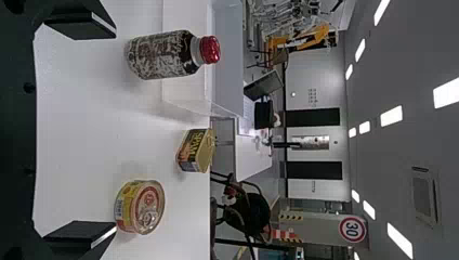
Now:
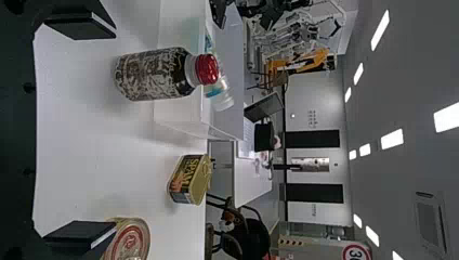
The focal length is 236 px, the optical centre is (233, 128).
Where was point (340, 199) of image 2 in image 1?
[339, 176]
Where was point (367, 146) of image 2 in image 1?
[367, 124]
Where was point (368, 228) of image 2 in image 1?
[365, 202]
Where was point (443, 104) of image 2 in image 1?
[443, 80]
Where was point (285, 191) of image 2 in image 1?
[285, 168]
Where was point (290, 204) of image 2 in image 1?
[290, 181]
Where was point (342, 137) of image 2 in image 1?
[342, 115]
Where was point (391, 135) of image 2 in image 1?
[390, 113]
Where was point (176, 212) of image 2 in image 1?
[185, 180]
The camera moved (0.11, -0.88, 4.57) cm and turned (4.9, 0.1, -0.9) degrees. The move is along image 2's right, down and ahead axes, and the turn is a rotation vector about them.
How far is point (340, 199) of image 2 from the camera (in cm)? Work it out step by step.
Match in image 1: (339, 176)
Lens distortion: small
Corrected for the turn = (339, 176) rotated by (-4.9, -0.1, 0.9) degrees = (340, 199)
Disparity in x = 340 - 340 = 0 px, too small to triangulate
Estimated depth ~ 846.4 cm
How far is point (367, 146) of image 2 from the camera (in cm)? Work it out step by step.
Match in image 1: (367, 124)
Lens distortion: small
Corrected for the turn = (367, 124) rotated by (-4.9, -0.1, 0.9) degrees = (367, 146)
Disparity in x = 367 - 367 = 0 px, too small to triangulate
Estimated depth ~ 627.5 cm
